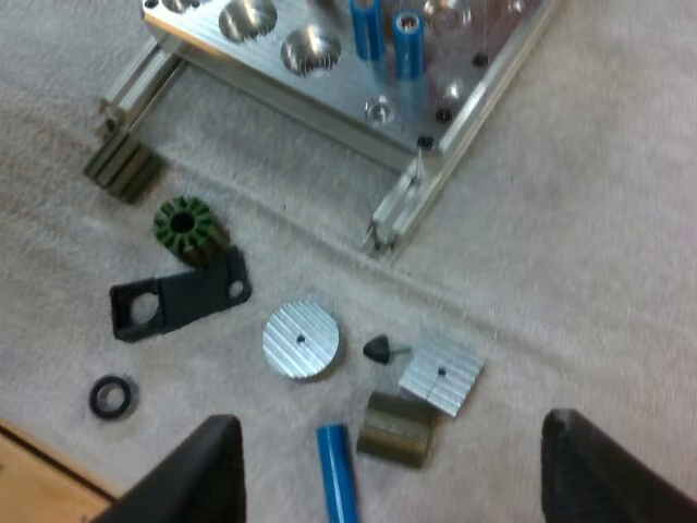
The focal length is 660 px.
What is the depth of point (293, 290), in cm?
45.5
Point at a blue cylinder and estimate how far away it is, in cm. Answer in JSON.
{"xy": [332, 436], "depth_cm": 40.9}
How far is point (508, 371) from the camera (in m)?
0.426
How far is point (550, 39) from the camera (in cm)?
48.8
